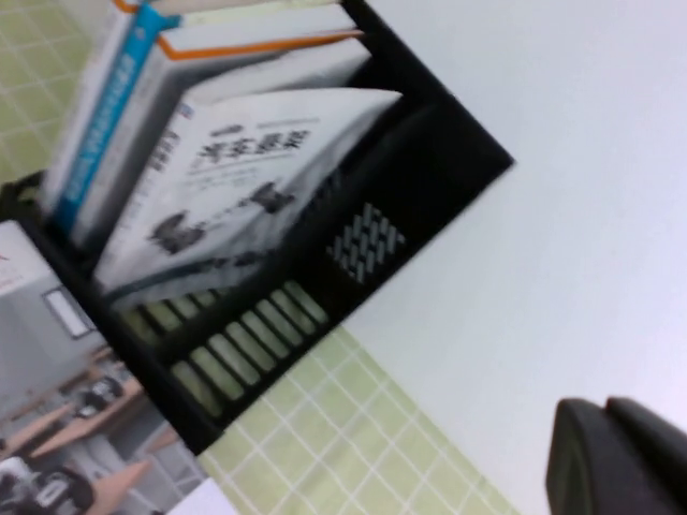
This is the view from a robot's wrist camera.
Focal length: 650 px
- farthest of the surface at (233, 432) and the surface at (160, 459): surface at (233, 432)
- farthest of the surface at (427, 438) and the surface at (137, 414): surface at (427, 438)
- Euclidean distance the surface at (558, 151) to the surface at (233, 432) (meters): 0.354
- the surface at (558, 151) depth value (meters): 0.498
